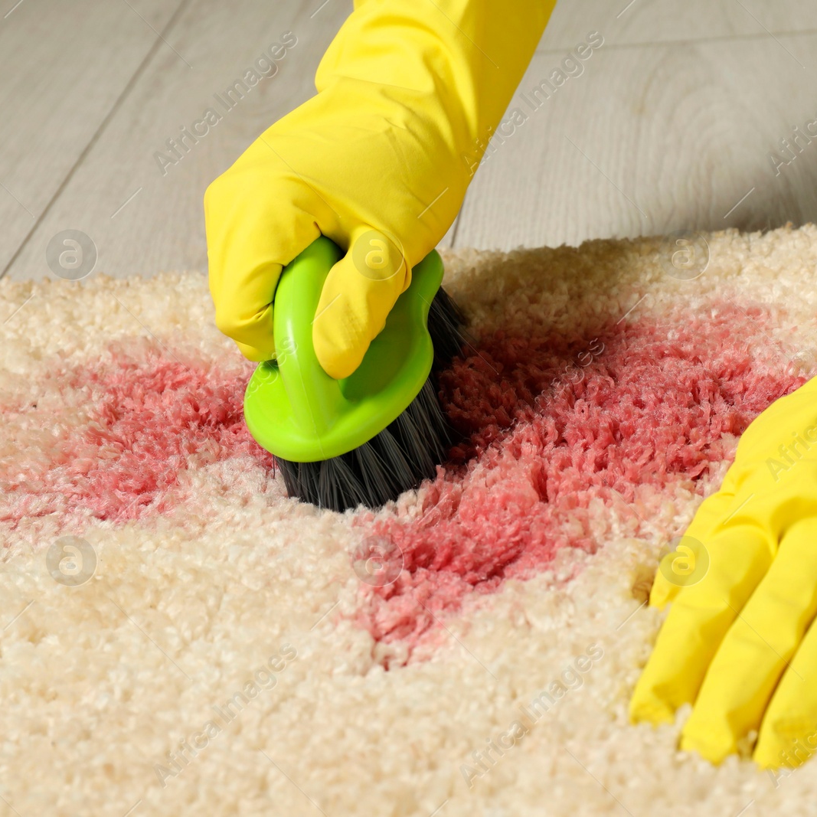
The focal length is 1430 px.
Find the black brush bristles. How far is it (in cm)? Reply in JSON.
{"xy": [393, 441], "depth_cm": 56.2}
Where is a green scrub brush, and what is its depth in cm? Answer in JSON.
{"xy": [357, 406], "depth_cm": 54.6}
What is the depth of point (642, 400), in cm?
59.4
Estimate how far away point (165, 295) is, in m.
0.709
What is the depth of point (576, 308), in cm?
66.2
